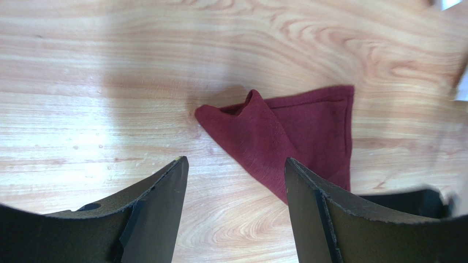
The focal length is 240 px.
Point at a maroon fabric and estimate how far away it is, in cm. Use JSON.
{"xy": [267, 130], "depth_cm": 22.1}
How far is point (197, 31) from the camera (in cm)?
18.3
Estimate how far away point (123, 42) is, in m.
0.165
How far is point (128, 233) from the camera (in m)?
0.068
